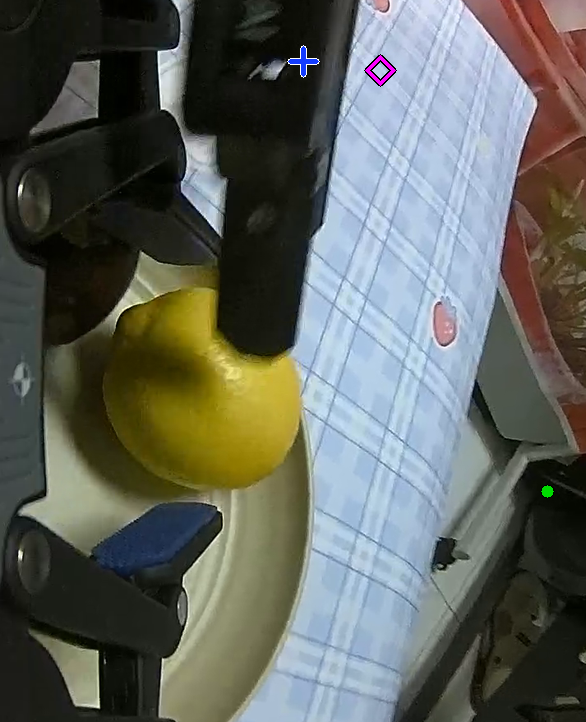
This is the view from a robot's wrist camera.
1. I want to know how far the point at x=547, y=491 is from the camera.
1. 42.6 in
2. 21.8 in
1.
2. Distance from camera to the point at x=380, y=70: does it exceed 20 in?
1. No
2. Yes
1.
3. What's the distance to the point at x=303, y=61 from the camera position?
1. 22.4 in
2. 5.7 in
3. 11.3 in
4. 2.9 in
4.
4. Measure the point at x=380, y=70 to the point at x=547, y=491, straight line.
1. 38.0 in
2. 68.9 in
1.
